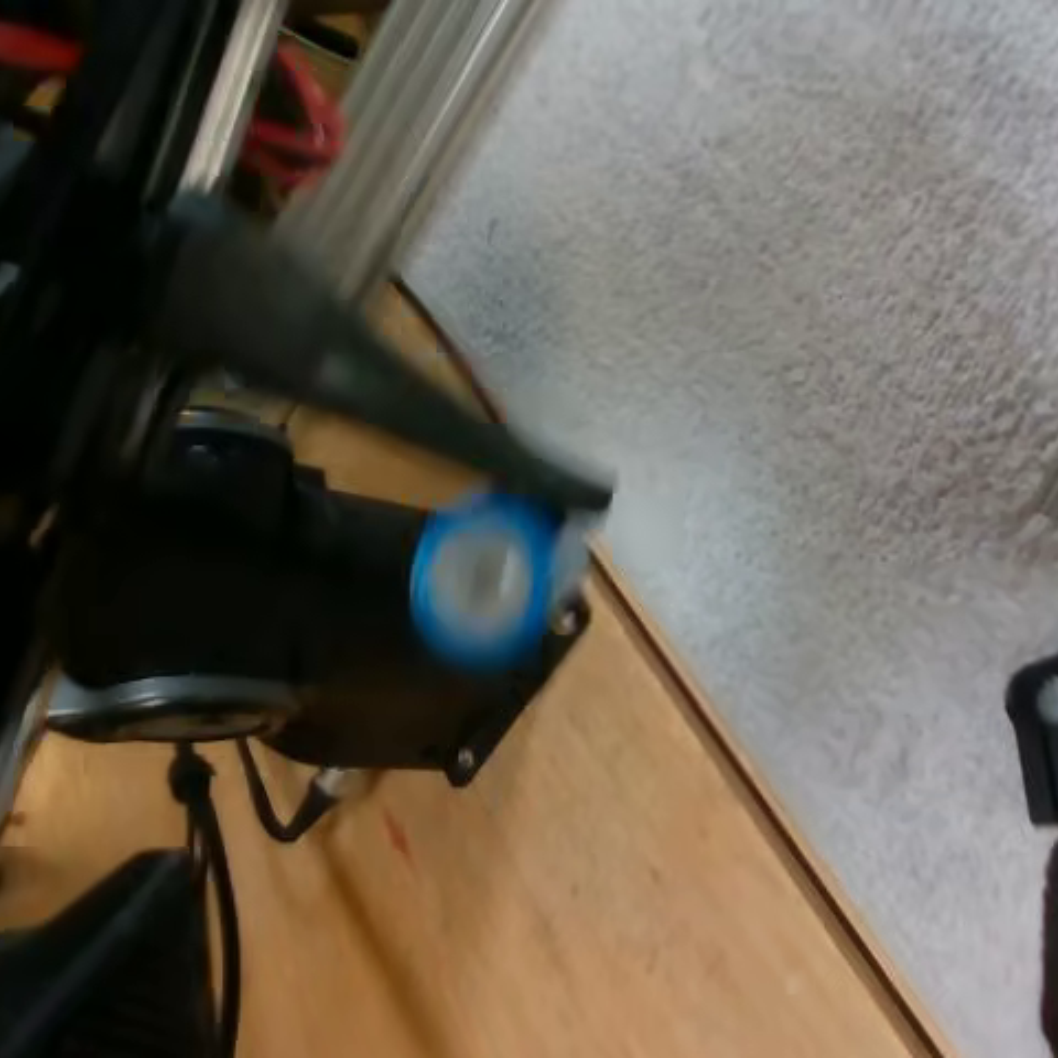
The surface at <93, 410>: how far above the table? ~0.246 metres
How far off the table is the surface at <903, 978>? ~0.000 metres
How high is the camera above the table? ~0.324 metres
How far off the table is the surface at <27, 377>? ~0.256 metres
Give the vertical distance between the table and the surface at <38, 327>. ~0.256 metres
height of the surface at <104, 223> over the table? ~0.250 metres
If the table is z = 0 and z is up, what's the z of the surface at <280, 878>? ~0.000 metres
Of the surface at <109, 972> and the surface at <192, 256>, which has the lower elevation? the surface at <192, 256>
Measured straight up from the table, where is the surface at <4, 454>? ~0.256 metres
